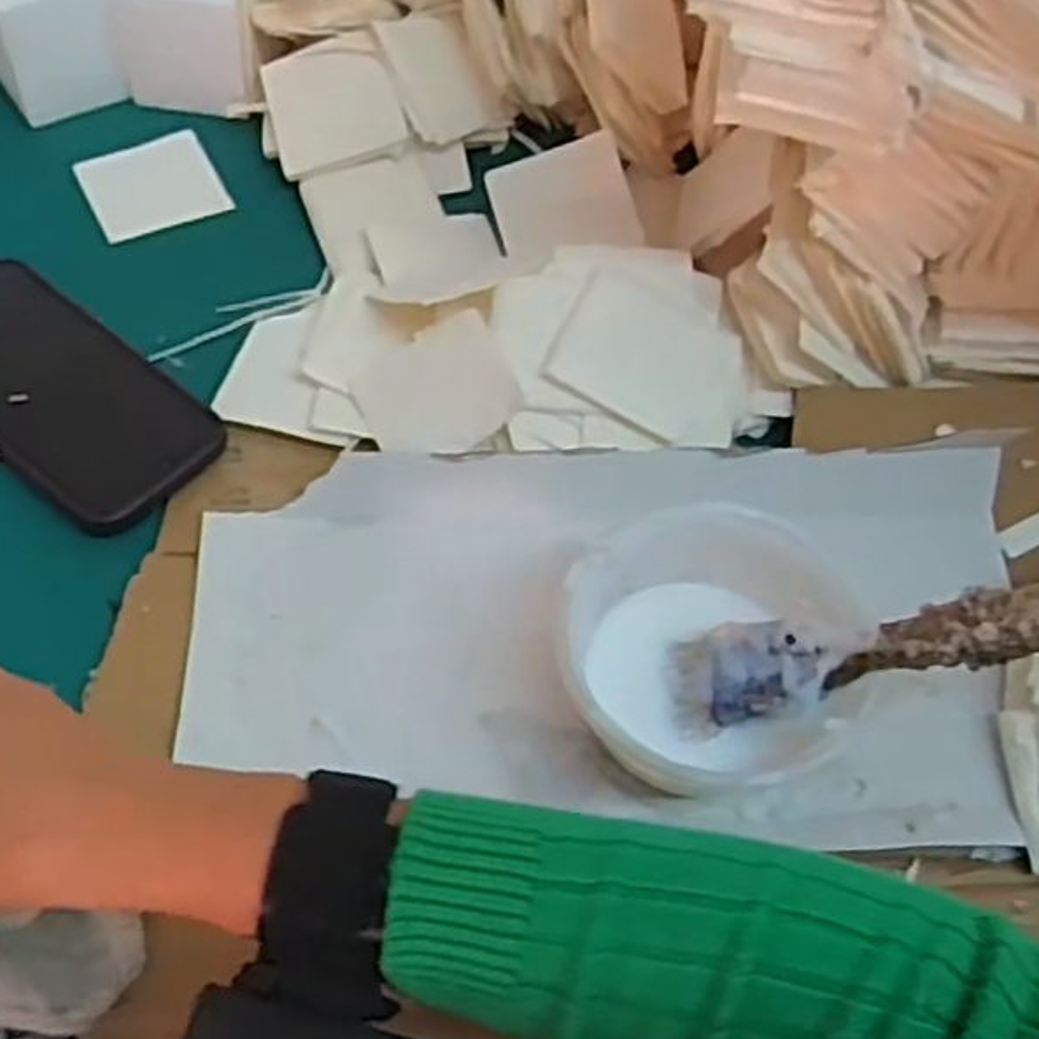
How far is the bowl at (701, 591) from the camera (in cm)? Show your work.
Edge pixels: (557, 627), (873, 627)
Physical size: about 11.9 cm
Size in the image = 873 - 557 = 316 px
Focal length: about 1120 px
Depth = focal length * physical size / size in the image = 1120 * 11.9 / 316 = 42.2 cm
